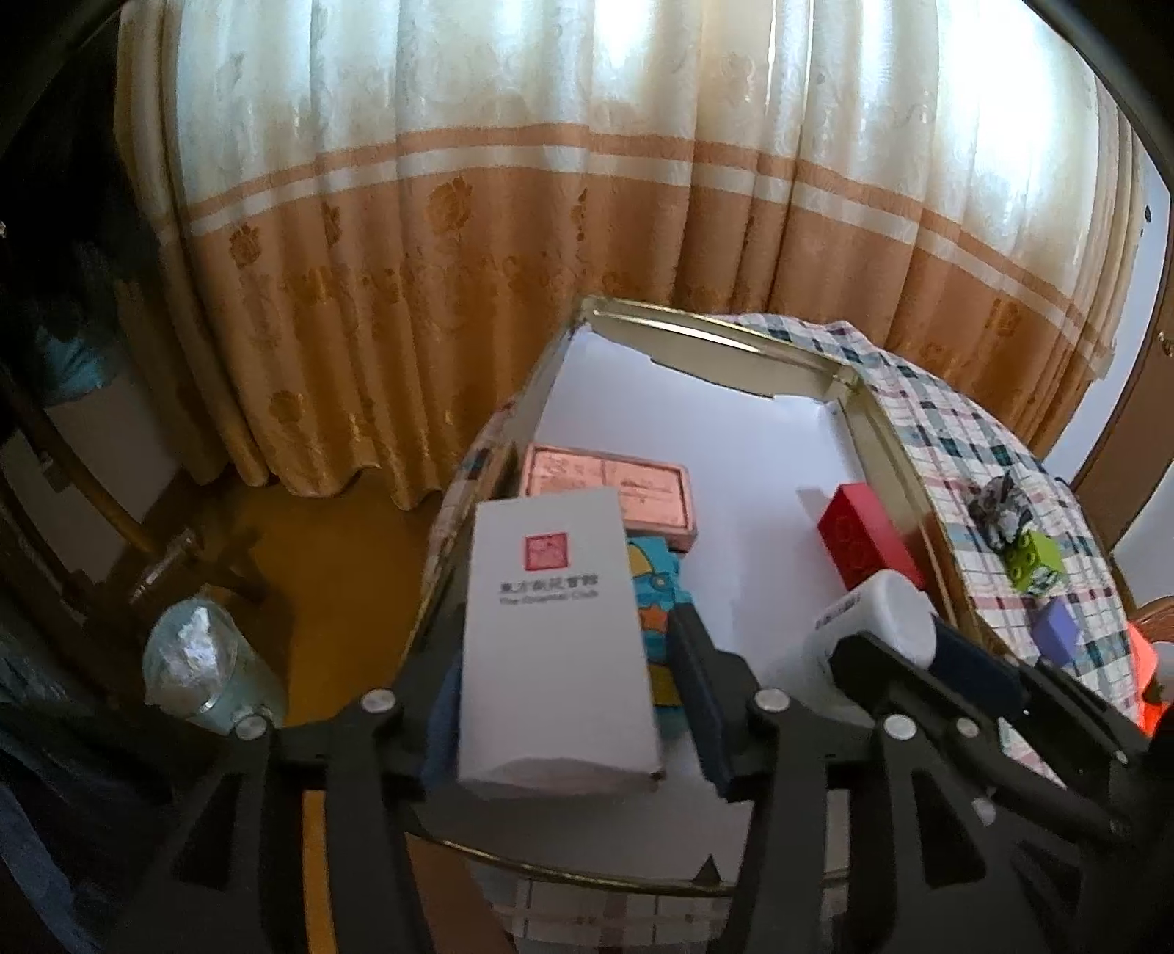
Input: need width of the white box located at [556, 697]
[1] 4 cm
[2] 6 cm
Output: 1
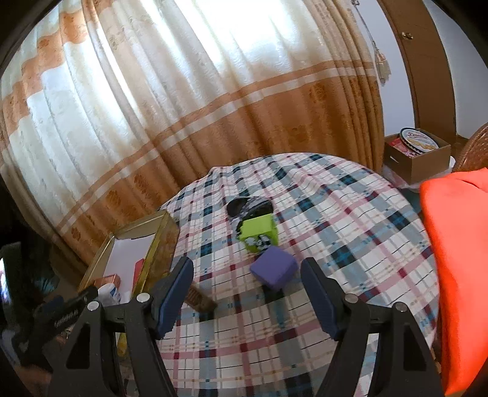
Input: need width of the purple block located at [275, 267]
[1] 4 cm
[2] 3 cm
Output: 1
